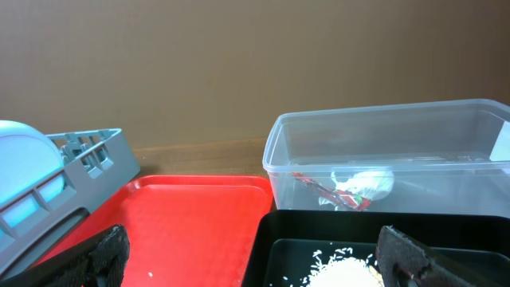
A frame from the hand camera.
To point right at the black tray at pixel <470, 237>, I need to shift 23.4 cm to the right and 13.6 cm down.
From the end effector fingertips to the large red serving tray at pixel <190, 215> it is 34.0 cm.
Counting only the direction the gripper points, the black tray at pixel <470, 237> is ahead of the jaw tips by 13.8 cm.
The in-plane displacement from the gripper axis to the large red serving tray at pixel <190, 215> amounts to 10.1 cm to the left and 20.4 cm down.
